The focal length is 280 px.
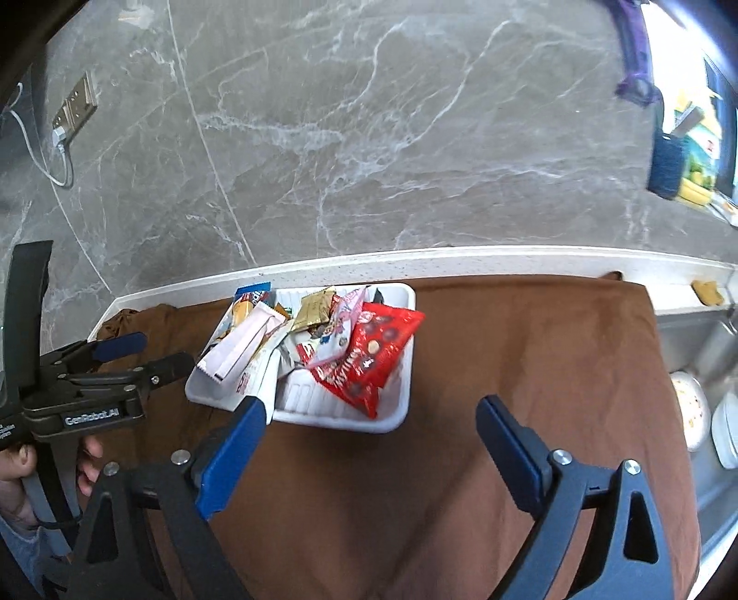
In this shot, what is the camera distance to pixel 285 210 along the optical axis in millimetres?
329

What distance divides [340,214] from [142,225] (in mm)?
341

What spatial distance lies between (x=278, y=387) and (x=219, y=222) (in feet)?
0.788

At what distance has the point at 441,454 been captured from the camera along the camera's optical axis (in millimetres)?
229

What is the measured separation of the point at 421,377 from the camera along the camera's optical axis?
29.0 centimetres

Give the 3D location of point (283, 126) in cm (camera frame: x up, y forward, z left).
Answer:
(20.9, 25.1, 9.4)

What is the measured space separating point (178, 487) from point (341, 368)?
22.0cm

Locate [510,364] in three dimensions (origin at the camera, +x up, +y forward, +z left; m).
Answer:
(-0.052, 0.277, -0.153)

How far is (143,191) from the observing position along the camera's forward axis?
0.974 ft

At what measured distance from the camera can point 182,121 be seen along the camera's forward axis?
0.231 m

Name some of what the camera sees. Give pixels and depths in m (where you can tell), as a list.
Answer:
- wall socket [76,104]
- brown cloth [531,360]: 0.274 m
- red packet [374,356]: 0.268 m
- steel sink [706,369]

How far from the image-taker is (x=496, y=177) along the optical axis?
0.892ft

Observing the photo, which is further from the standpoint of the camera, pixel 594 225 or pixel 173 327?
pixel 173 327

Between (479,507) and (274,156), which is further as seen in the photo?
(274,156)

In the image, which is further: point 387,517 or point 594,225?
point 594,225

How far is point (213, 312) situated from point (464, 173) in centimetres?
41.8

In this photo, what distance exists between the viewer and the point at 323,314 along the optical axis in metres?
0.311

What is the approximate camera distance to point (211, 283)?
0.409m
